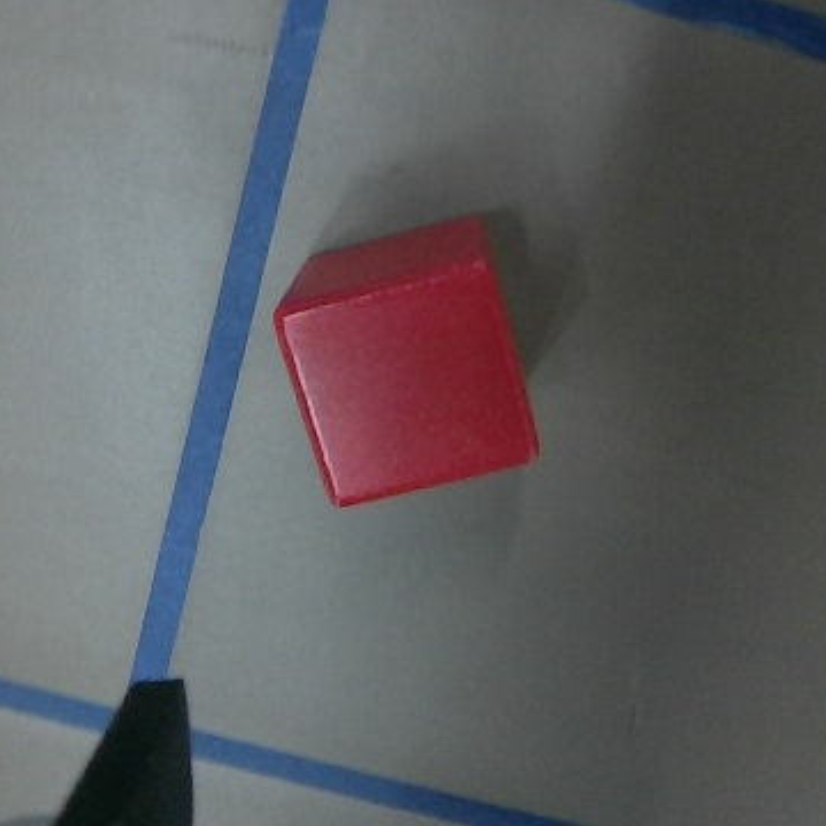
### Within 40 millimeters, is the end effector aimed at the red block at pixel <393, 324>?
No.

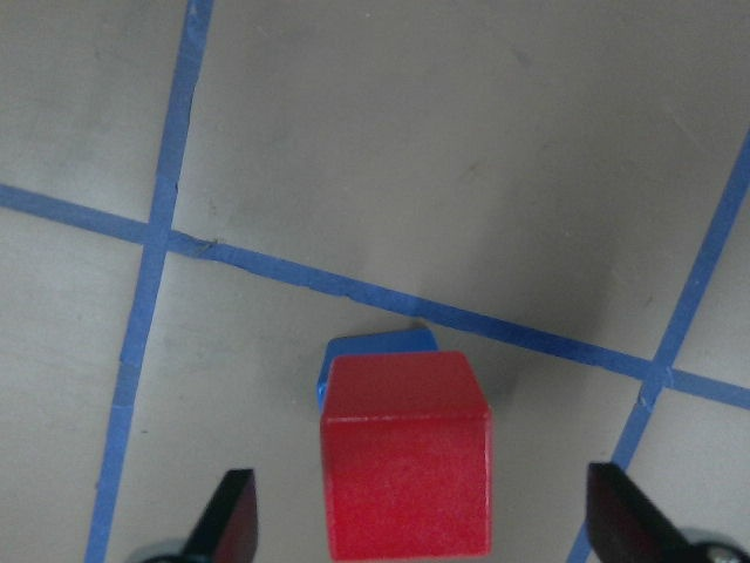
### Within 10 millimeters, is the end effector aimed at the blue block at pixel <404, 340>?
No.

